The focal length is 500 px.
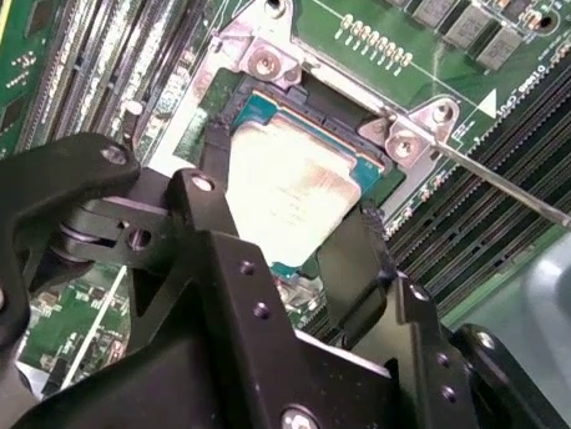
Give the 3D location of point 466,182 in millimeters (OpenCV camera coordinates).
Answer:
(55, -10, 156)

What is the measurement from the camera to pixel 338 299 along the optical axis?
0.137 m

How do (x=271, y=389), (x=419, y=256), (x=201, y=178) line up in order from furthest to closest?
(x=419, y=256)
(x=201, y=178)
(x=271, y=389)

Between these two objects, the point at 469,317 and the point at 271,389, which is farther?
the point at 469,317

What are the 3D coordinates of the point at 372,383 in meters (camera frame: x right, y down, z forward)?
(0.015, 0.030, 0.088)

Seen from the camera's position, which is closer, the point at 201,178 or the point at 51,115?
the point at 201,178

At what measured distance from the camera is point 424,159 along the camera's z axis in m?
0.151

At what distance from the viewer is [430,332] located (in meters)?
0.101

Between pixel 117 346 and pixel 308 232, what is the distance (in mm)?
105

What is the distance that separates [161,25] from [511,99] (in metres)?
0.098

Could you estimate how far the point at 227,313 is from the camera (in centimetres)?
7.3

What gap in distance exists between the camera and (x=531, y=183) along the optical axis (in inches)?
6.16

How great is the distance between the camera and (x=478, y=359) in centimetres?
10.8

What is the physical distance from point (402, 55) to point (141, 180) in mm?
77

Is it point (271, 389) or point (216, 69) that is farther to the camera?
point (216, 69)

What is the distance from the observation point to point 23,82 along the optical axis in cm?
12.5

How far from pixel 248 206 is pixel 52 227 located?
7.2 centimetres

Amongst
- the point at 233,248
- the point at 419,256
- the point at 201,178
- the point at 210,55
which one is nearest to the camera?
the point at 233,248

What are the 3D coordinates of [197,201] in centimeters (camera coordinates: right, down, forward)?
(-1.8, -0.3, 10.0)

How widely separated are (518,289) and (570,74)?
0.076 meters

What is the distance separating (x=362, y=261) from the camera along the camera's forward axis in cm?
13.3

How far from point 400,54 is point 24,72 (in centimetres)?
9.9

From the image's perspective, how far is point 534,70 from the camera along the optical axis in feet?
0.453
